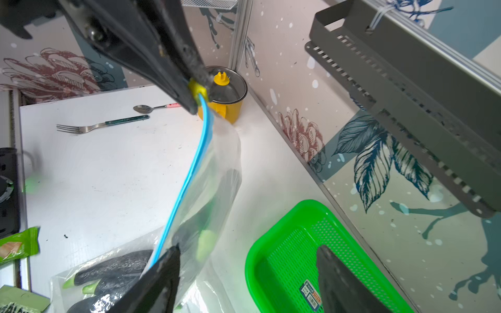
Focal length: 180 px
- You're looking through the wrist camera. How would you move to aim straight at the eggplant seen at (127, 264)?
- 24.5 centimetres left and 25.2 centimetres down, then it's aligned.
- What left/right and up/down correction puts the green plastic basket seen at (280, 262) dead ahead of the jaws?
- Roughly 7.9 centimetres right and 34.4 centimetres down.
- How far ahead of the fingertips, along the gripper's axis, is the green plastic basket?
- Approximately 22.6 centimetres.
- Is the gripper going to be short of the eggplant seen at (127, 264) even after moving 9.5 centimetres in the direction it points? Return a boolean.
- true
